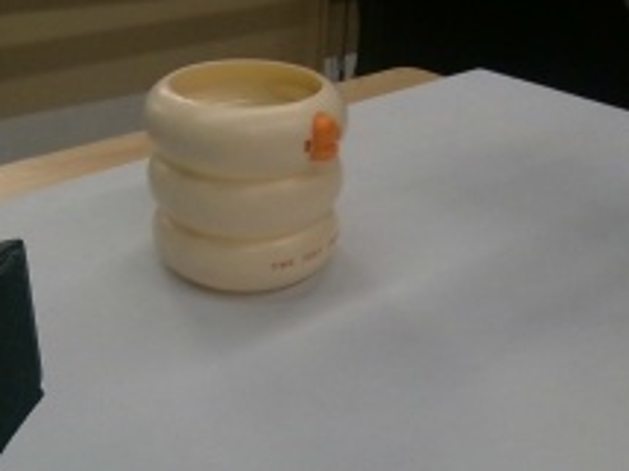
In this picture, how far from the camera is point column 130, row 103? [inches]
Around 68.1 in

Which object has the greater depth, the pot at column 247, row 171 or point column 33, row 451?
The pot at column 247, row 171

Pick the farther one: point column 367, row 446 or point column 323, row 4.
Point column 323, row 4

Are the camera and point column 197, row 361 separated by more than 6 in? (yes/no)
Yes

